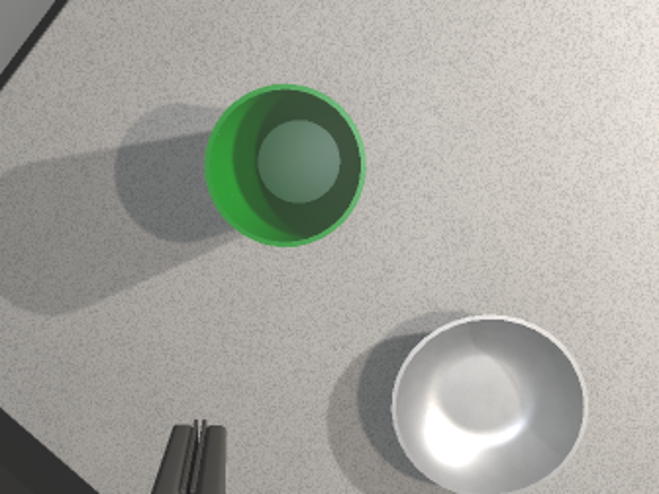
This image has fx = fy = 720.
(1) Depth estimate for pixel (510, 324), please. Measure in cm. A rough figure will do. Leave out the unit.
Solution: 48
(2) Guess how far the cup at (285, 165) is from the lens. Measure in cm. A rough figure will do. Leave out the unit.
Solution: 50
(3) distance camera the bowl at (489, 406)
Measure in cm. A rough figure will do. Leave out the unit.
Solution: 52
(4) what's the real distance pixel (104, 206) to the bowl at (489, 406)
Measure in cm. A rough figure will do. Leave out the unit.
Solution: 31
